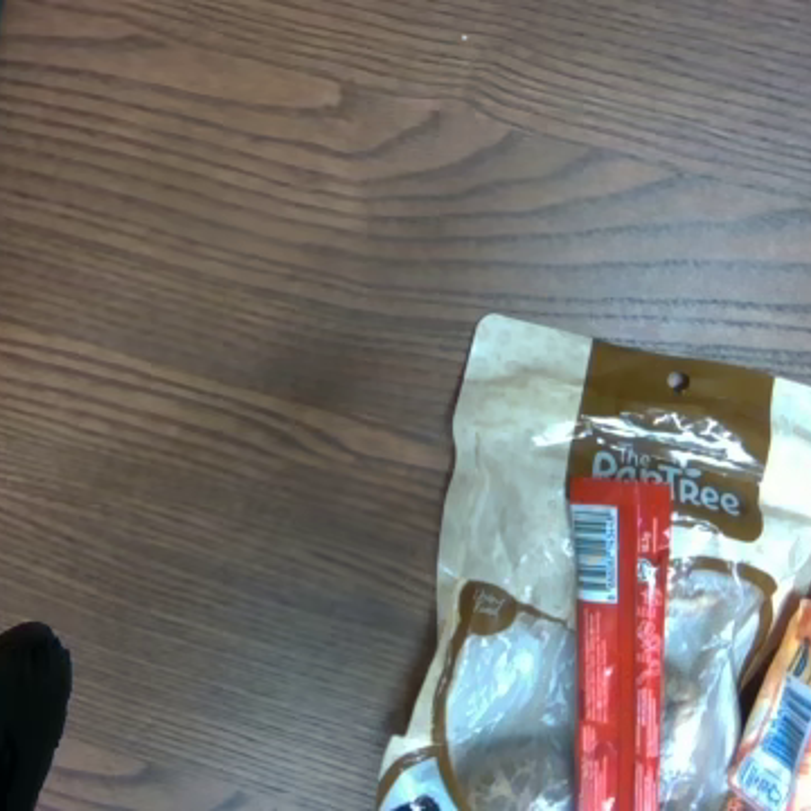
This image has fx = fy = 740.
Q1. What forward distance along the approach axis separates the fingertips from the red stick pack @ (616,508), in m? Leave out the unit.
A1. 0.136

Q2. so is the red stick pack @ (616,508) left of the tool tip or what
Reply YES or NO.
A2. NO

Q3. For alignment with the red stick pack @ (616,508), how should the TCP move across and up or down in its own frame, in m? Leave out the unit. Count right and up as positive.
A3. 0.059, -0.067

